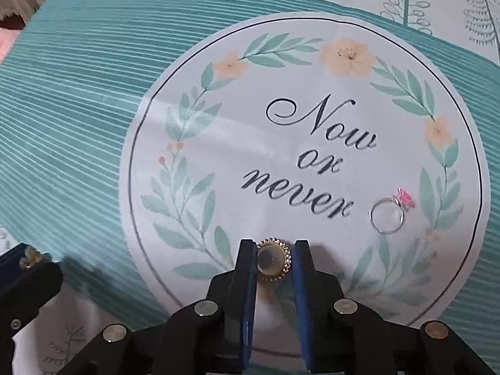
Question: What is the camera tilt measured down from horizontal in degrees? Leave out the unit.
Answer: 73

